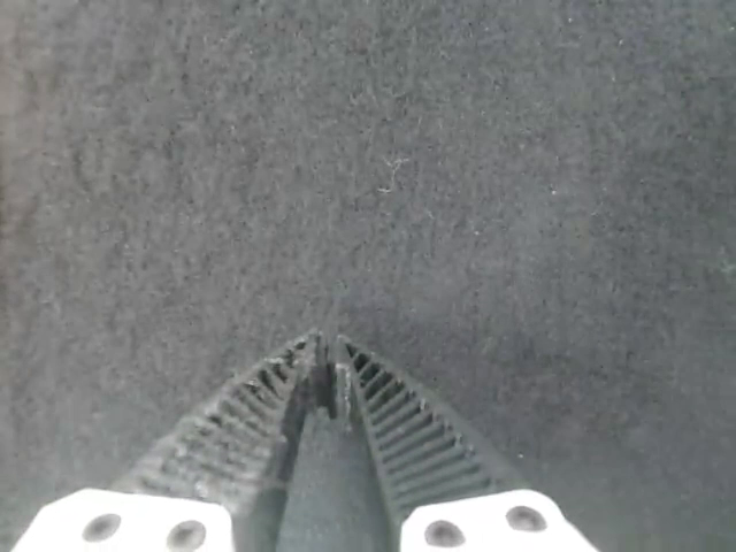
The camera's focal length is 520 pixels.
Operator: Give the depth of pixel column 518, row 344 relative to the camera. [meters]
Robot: about 0.142 m
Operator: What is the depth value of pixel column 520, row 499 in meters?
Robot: about 0.076 m
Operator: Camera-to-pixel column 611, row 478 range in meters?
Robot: about 0.143 m
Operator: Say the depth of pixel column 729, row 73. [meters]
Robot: about 0.148 m
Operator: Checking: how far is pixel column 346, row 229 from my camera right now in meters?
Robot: about 0.139 m
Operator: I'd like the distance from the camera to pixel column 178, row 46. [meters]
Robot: about 0.136 m
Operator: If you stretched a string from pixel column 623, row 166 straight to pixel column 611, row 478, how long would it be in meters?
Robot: about 0.085 m
